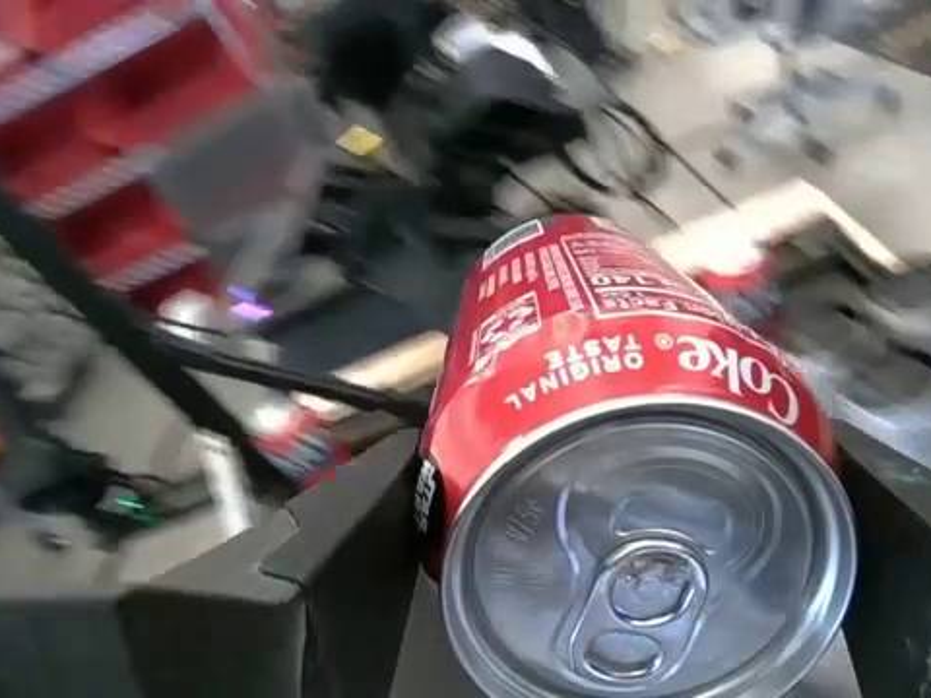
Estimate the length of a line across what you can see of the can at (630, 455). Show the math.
Real span ≈ 5.3 cm
Opposite edges: (423, 455), (833, 455)
Apparent span = 833 − 423 = 410 px
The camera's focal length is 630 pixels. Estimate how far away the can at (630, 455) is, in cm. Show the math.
Distance from the camera = focal length × real span ÷ apparent span = 630 × 5.3 ÷ 410 = 8.1 cm
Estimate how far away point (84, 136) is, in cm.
221.9
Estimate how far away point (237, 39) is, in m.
2.10
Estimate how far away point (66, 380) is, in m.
3.45
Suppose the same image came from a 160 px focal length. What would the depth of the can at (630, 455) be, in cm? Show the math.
Distance from the camera = focal length × real span ÷ apparent span = 160 × 5.3 ÷ 410 = 2.1 cm
